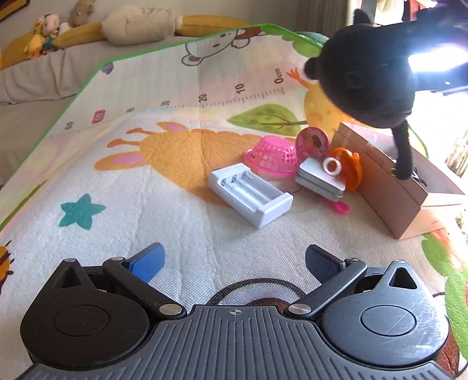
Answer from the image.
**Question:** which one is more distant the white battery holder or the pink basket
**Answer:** The pink basket

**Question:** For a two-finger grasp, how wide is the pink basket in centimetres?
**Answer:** 6.3 cm

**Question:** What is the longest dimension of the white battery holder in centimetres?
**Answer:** 7.9 cm

